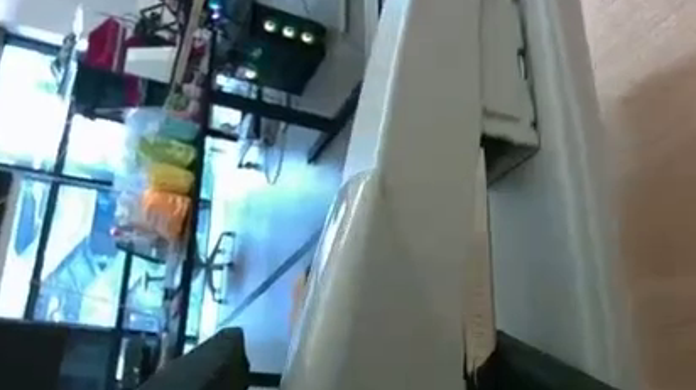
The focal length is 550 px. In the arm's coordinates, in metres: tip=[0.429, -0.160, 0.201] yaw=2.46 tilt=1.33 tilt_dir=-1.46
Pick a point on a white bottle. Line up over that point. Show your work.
White bottle: pixel (401, 299)
Going straight down, the gripper lands: right of the image
Offset right in the image ≈ 0.023 m (as if seen from straight overhead; perspective puts the point's pixel left of the landing spot)
Offset up in the image ≈ 0.005 m
Image right, in the arm's axes = (cos(yaw), sin(yaw)) = (cos(2.46), sin(2.46)) = (-0.777, 0.630)
Image up, in the arm's axes = (-sin(yaw), cos(yaw)) = (-0.630, -0.777)
Move = offset right × image right + offset up × image up = 0.023 × (-0.777, 0.630) + 0.005 × (-0.630, -0.777) = (-0.021, 0.011) m
Target = tip + move = (0.429, -0.160) + (-0.021, 0.011) = (0.408, -0.149) m
Length of the move = √((-0.021)² + 0.011²) = 0.024 m
Lined up already (within 0.02 m)? 0.024 ≥ 0.02, so no
